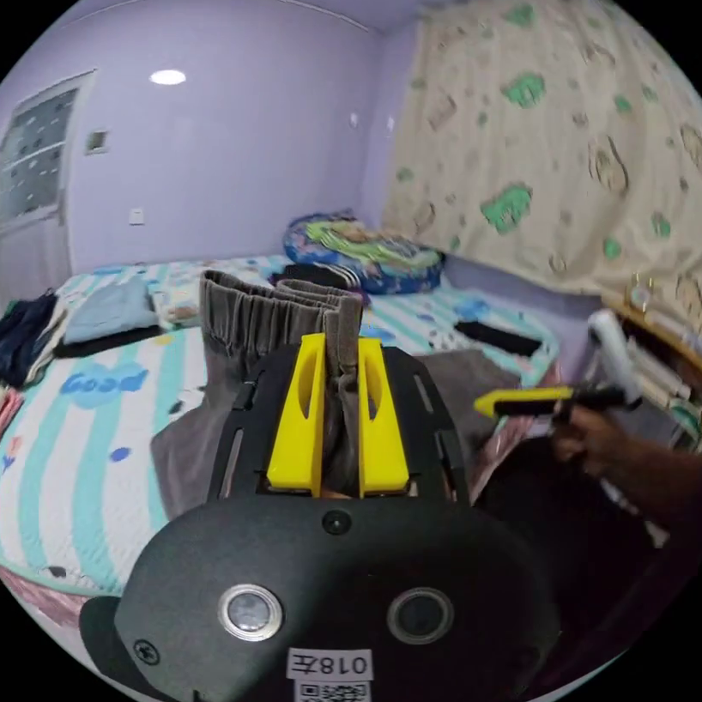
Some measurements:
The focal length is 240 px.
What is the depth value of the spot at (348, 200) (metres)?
2.171
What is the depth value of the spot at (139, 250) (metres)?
1.382
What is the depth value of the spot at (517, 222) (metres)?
1.018
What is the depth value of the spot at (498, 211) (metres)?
1.076
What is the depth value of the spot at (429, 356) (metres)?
0.720
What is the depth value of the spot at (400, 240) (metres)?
1.632
